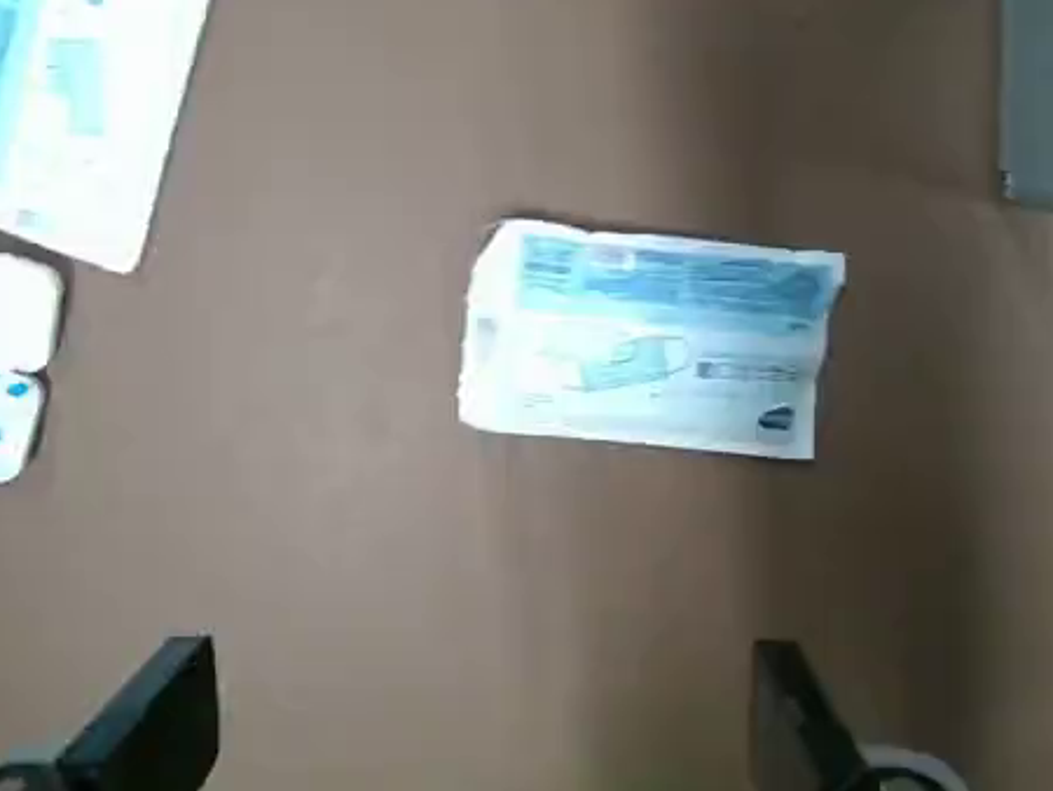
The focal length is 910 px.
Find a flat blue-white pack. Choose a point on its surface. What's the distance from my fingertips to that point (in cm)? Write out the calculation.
Where the fingertips would meet: pixel (489, 653), depth ≈ 15.6 cm
Flat blue-white pack: pixel (654, 342), depth ≈ 60.1 cm
Ahead = object depth - fingertip depth = 60.1 - 15.6 = 44.5 cm
Right of the fingertips ≈ 8.5 cm
Down from the fingertips ≈ -6.2 cm
Distance = √(ahead² + right² + down²) = √(44.5² + 8.5² + (-6.2)²) = 45.7 cm
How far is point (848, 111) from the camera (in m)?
0.580
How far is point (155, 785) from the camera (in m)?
0.119
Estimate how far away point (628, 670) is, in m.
0.680
